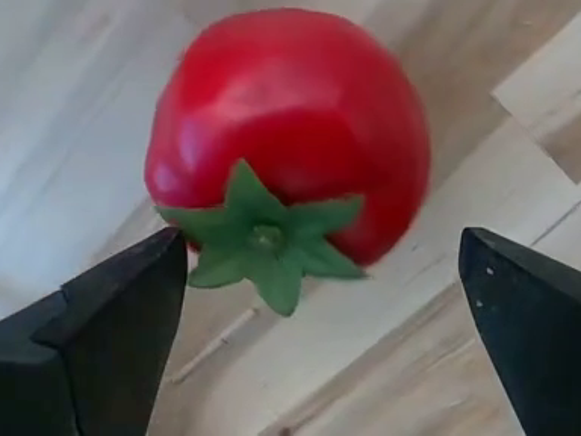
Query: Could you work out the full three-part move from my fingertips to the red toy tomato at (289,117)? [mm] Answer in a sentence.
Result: In the end effector's own frame, reaching the red toy tomato at (289,117) takes a move of 9 mm to the left, 31 mm up and 1 mm forward.
